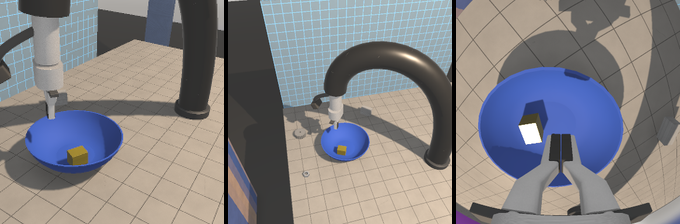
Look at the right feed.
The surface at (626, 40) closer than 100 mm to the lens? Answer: no
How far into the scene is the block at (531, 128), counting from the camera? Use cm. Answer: 17.0 cm
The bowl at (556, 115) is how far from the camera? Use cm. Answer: 19.6 cm
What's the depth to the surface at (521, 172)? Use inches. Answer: 7.7 in
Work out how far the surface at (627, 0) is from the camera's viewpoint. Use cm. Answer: 13.1 cm
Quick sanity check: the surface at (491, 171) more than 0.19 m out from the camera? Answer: yes
